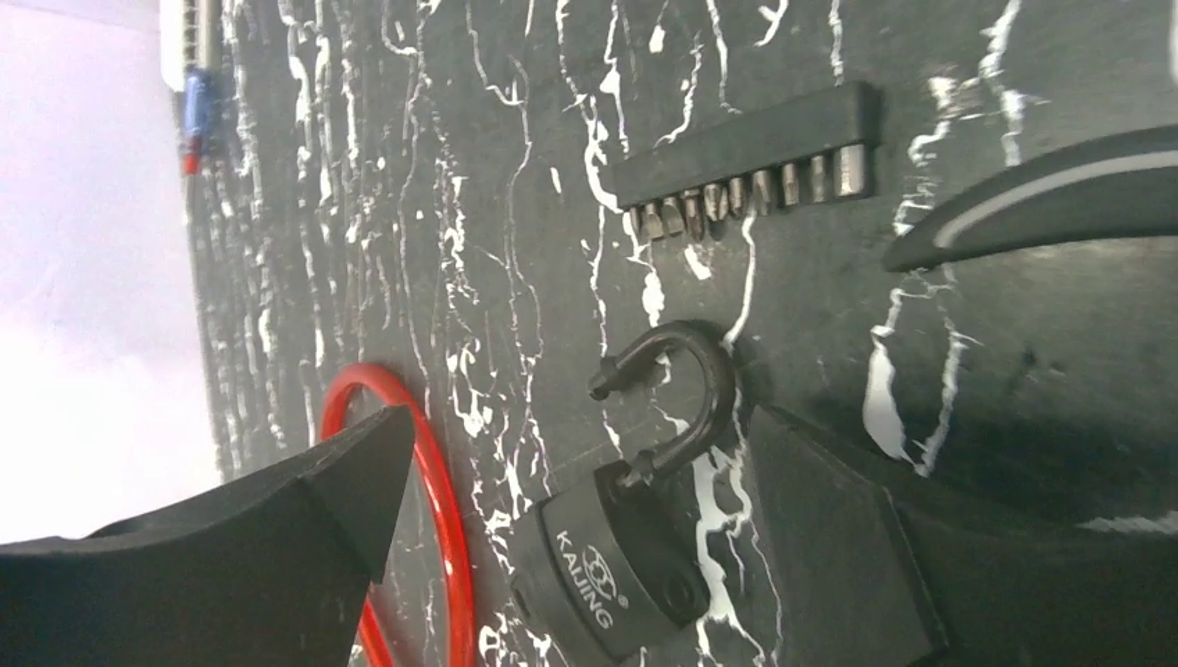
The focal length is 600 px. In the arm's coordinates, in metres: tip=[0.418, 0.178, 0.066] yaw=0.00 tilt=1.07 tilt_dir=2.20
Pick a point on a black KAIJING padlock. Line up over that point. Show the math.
Black KAIJING padlock: at (627, 549)
Going straight down, the gripper lands at: (695, 394)
Offset right in the image ~ -0.008 m
Offset up in the image ~ -0.044 m
Image right, in the arm's axes = (cos(yaw), sin(yaw)) = (cos(0.00), sin(0.00)) = (1.000, 0.000)
Image up, in the arm's axes = (-sin(yaw), cos(yaw)) = (0.000, 1.000)
Move = offset right * image right + offset up * image up = -0.008 * (1.000, 0.000) + (-0.044) * (0.000, 1.000) = (-0.008, -0.044) m
Target = tip + move = (0.418, 0.178) + (-0.008, -0.044) = (0.410, 0.134) m
Distance to move = sqrt((-0.008)**2 + (-0.044)**2) = 0.045 m
Lined up before moving (within 0.02 m)? 0.045 >= 0.02, so no
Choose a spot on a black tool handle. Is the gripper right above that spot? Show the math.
Black tool handle: at (1055, 193)
Going straight down, the gripper lands at: (695, 394)
Offset right in the image ~ 0.087 m
Offset up in the image ~ 0.048 m
Image right, in the arm's axes = (cos(yaw), sin(yaw)) = (cos(0.00), sin(0.00)) = (1.000, 0.000)
Image up, in the arm's axes = (-sin(yaw), cos(yaw)) = (0.000, 1.000)
Move = offset right * image right + offset up * image up = 0.087 * (1.000, 0.000) + 0.048 * (0.000, 1.000) = (0.087, 0.048) m
Target = tip + move = (0.418, 0.178) + (0.087, 0.048) = (0.505, 0.226) m
Distance to move = sqrt(0.087**2 + 0.048**2) = 0.099 m
Lined up (within 0.02 m)? 0.099 >= 0.02, so no
